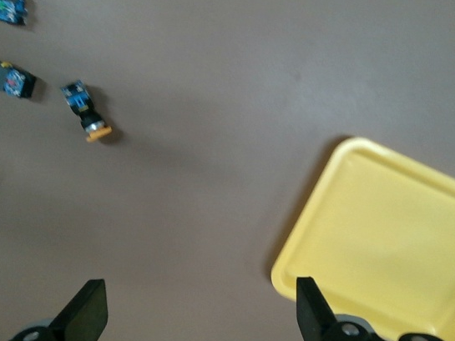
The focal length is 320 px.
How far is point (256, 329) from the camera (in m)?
0.535
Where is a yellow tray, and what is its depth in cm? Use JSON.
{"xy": [389, 235], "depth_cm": 49.2}
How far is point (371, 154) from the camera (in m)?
0.450
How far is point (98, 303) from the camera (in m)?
0.140
